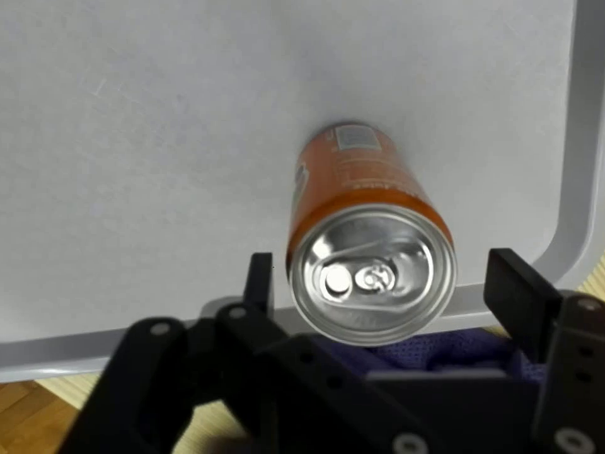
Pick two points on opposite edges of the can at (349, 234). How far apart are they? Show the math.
True span ~ 5.1 cm
Endpoints: (289, 234), (450, 234)
Span in pixels = 450 - 289 = 161 px
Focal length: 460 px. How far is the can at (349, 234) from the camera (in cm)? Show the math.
Depth = focal length * true span / span in pixels = 460 * 5.1 / 161 = 14.6 cm
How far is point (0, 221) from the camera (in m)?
0.260
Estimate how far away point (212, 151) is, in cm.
23.9
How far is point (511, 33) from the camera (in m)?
0.212
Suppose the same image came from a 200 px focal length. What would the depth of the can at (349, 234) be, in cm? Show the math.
Depth = focal length * true span / span in pixels = 200 * 5.1 / 161 = 6.3 cm
